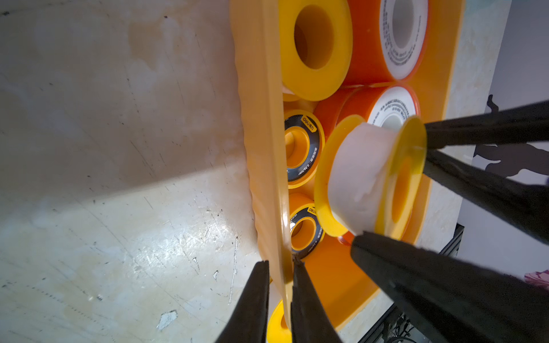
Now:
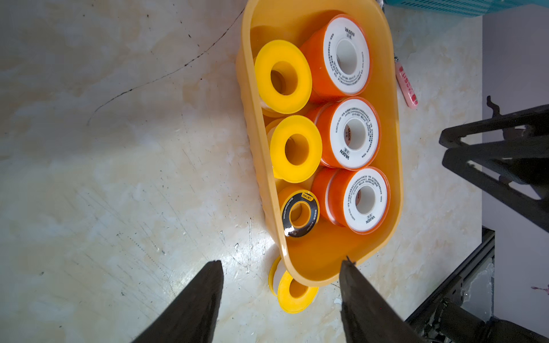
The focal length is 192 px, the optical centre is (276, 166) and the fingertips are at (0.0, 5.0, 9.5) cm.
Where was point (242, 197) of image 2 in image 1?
[227, 211]
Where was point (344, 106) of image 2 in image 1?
[387, 96]
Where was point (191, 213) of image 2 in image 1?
[146, 239]
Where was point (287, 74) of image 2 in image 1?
[314, 33]
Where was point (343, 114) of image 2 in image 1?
[383, 107]
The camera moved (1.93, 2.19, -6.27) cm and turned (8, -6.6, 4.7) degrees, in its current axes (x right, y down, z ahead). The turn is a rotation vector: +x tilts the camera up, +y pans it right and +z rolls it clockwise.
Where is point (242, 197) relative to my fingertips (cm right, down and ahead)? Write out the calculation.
In image 1: (227, 211)
Lens distortion: small
With the camera's turn undone = (227, 211) rotated by (-8, 6.6, -4.7) degrees = (253, 242)
Disparity in y = 242 - 197 = 45 px
Pixels from centre = 242 - 166 = 76 px
Depth = (focal length · move down - pixels from centre · move ahead) / disparity = (192 · 2.19 - 76 · (-6.27)) / 45 = (420.48 - (-476.52)) / 45 = 897 / 45 = 19.9 cm
Right of the camera = (x - centre x) · depth / focal length = (242 - 276) · 19.9 / 192 = -3.5 cm
Down from the camera = (y - centre y) · depth / focal length = (197 - 166) · 19.9 / 192 = 3.2 cm
Offset = (right, down, depth) - fingertips = (-3.5, 3.2, 19.9) - (0.0, 5.0, 9.5) = (-3.5, -1.8, 10.4) cm
Would closing now pinch that exact spot? no
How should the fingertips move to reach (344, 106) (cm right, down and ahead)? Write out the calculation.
In image 1: (387, 96)
Lens distortion: small
With the camera's turn undone = (387, 96) rotated by (-8, 6.6, -4.7) degrees = (407, 111)
Disparity in x = 407 - 344 = 63 px
Pixels from centre = 407 - 276 = 131 px
Depth = (focal length · move right - pixels from centre · move ahead) / disparity = (192 · 1.93 - 131 · (-6.27)) / 63 = (370.56 - (-821.37)) / 63 = 1191.93 / 63 = 18.9 cm
Right of the camera ≈ 6.8 cm
Down from the camera ≈ -5.5 cm
Offset = (right, down, depth) - fingertips = (6.8, -5.5, 18.9) - (0.0, 5.0, 9.5) = (6.8, -10.5, 9.4) cm
Would closing now pinch that exact spot? no
